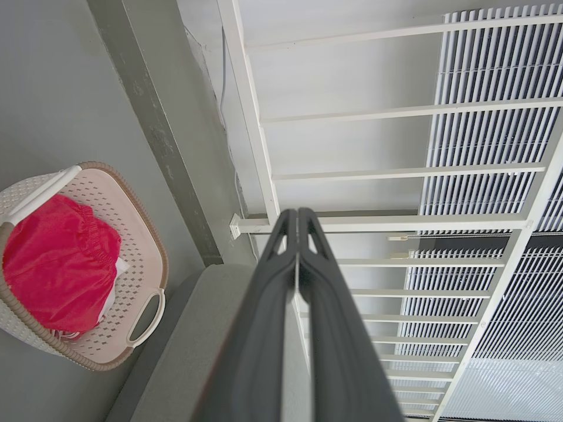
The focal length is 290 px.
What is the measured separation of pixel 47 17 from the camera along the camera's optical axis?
0.467 m

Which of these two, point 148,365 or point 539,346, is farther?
point 539,346

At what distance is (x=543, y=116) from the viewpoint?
0.699 m

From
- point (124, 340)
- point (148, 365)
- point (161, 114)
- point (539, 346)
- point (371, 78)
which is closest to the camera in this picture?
point (124, 340)

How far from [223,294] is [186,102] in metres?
0.517

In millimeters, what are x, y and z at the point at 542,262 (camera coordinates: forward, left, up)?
(1002, -950, -189)

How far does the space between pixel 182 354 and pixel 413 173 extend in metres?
0.745

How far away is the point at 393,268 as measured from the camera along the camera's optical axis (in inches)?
46.70

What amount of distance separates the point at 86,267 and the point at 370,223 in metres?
0.812

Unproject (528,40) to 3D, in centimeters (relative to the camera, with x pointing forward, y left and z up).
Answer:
(60.5, -56.3, 38.9)

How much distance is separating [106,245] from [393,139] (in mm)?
895

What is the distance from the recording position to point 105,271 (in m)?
0.470

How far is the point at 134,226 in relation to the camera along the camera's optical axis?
1.704 ft

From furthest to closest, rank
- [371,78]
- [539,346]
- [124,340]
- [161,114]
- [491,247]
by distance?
[539,346] > [491,247] > [371,78] > [161,114] > [124,340]

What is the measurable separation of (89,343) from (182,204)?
448 millimetres

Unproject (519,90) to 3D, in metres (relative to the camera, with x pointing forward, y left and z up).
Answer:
(0.670, -0.591, 0.299)

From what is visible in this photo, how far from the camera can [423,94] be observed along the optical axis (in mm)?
891

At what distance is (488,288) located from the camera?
1079 millimetres

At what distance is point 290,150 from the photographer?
1.059m

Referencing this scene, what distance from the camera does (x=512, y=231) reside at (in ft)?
3.019

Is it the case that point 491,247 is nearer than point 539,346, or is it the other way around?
point 491,247

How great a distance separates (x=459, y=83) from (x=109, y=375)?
1.038 metres

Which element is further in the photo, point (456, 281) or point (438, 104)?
point (456, 281)
